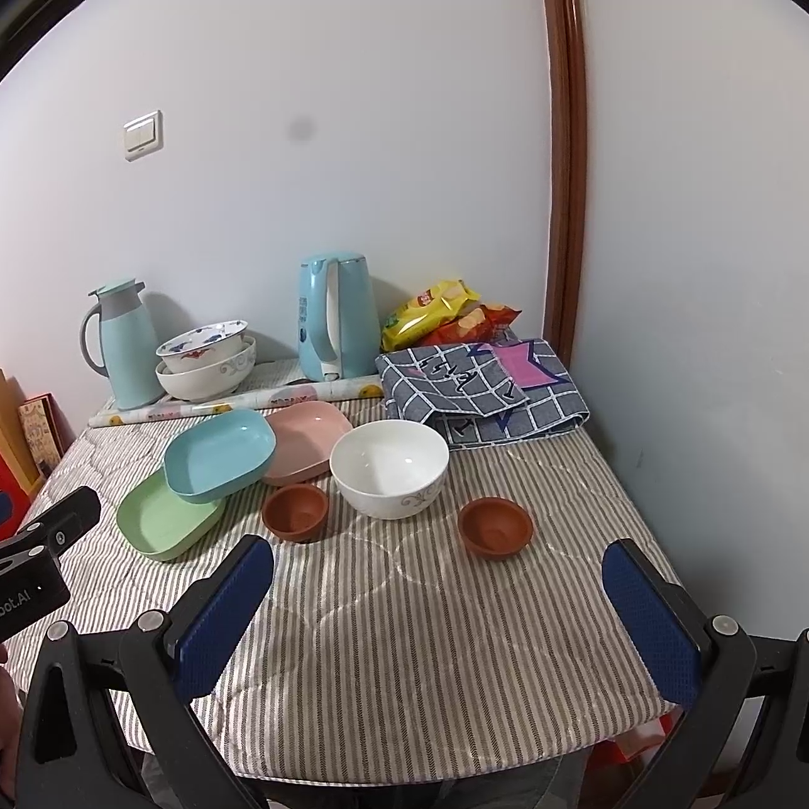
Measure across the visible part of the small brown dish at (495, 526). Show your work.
Real span ≈ 7.1 cm
Edge pixels: (459, 528), (533, 528)
Span in the image = 533 − 459 = 74 px
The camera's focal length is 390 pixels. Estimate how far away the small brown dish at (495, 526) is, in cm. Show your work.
Distance from the camera = focal length × real span ÷ span in the image = 390 × 7.1 ÷ 74 = 37.4 cm
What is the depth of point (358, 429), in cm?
42.5
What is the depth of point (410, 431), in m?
0.435
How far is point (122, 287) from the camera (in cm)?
48.4
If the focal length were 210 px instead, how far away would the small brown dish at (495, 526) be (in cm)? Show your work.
Distance from the camera = focal length × real span ÷ span in the image = 210 × 7.1 ÷ 74 = 20.1 cm
